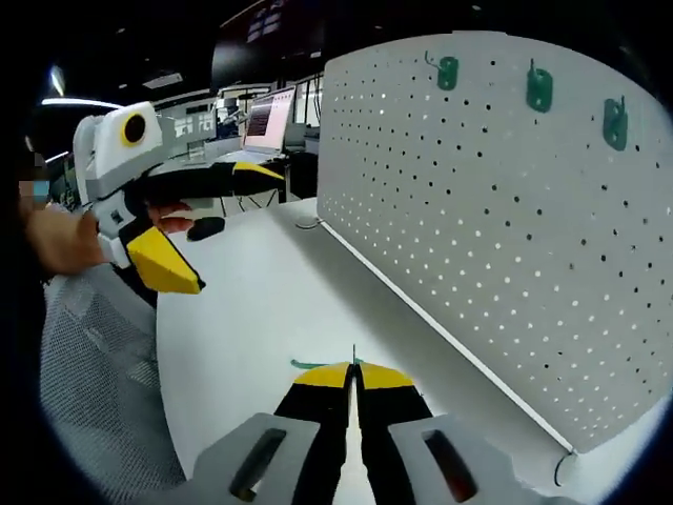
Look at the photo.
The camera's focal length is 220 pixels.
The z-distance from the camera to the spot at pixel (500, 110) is 13.6 centimeters.
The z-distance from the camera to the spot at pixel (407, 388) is 7.5 centimeters.
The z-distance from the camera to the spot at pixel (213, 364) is 21.2 centimeters.
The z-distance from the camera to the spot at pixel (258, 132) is 70.4 centimeters.
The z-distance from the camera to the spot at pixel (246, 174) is 16.1 centimeters.
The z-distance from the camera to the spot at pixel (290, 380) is 21.6 centimeters.
